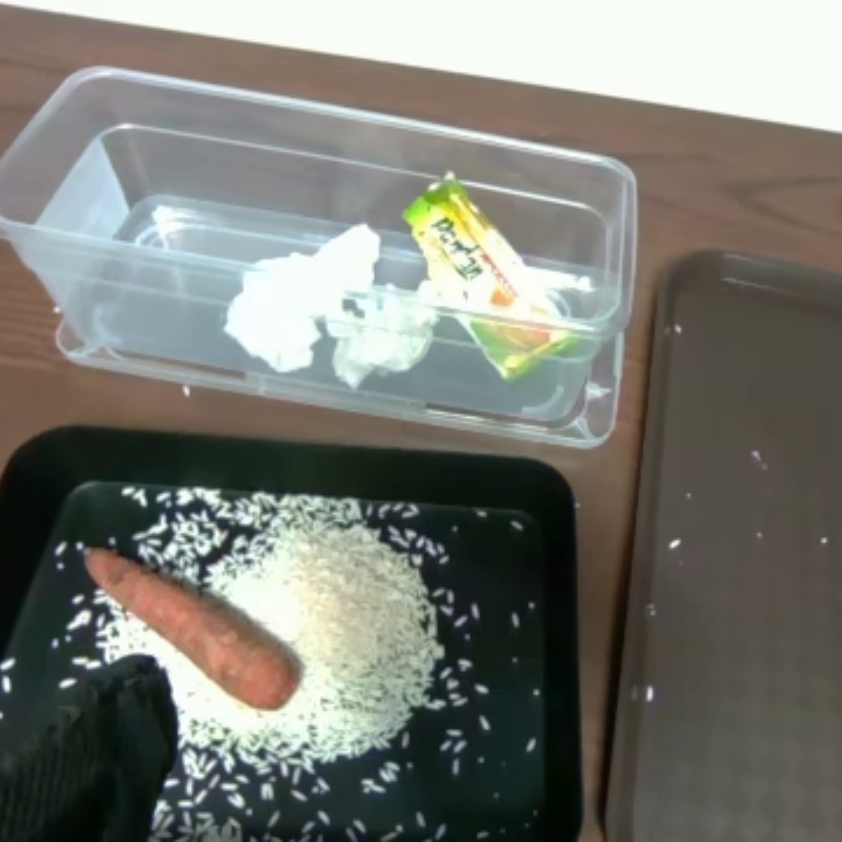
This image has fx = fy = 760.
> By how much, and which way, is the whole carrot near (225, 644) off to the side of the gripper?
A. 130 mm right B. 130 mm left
B
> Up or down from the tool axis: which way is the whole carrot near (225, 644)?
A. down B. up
A
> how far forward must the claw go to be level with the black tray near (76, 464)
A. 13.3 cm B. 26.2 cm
B
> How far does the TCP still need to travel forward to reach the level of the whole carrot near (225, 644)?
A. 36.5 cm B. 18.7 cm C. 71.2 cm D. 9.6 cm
B
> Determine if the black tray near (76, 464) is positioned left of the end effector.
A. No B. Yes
B
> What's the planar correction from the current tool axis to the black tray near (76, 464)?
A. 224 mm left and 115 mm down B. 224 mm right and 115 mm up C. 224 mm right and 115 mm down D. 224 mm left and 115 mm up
A
